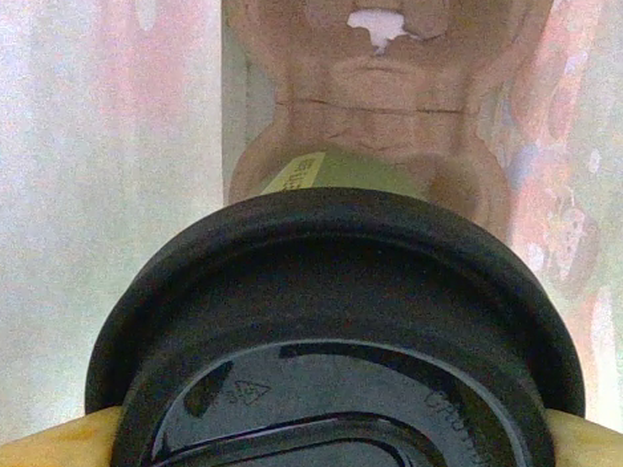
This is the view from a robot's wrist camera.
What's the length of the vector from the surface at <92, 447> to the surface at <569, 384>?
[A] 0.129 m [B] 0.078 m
B
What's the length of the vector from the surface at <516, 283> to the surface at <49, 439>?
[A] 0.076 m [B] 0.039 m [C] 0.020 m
A
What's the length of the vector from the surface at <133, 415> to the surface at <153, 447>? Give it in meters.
0.007 m.
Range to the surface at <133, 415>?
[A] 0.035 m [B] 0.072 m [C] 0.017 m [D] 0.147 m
B
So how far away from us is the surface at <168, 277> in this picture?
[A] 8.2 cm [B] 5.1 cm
A
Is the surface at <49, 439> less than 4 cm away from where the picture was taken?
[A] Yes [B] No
B
